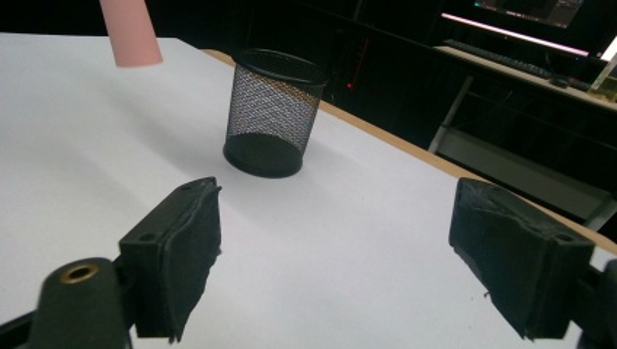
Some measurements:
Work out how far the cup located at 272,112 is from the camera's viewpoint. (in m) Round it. 0.27 meters
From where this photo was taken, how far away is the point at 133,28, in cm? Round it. 20 centimeters
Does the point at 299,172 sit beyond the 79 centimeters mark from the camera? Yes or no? no
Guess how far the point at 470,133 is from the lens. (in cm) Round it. 160 centimeters
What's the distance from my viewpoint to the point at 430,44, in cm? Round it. 143 centimeters
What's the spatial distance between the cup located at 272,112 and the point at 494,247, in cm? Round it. 22 centimeters
